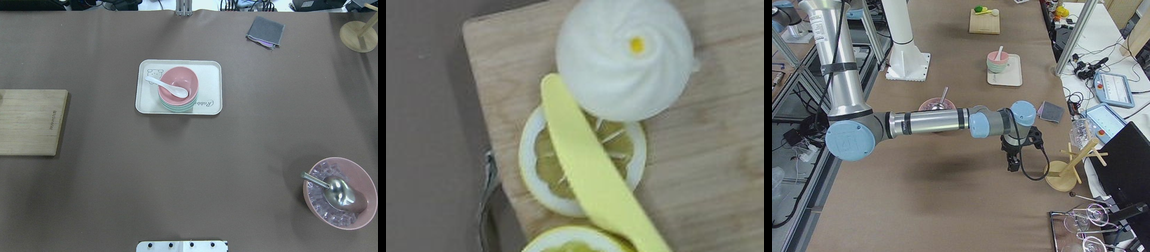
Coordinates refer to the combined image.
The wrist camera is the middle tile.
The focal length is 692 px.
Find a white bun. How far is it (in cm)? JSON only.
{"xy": [626, 52], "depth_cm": 28.3}
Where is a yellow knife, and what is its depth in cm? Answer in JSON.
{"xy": [623, 213], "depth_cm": 31.2}
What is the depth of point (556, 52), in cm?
30.5
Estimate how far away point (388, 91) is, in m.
0.34
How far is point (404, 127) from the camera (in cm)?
33.6
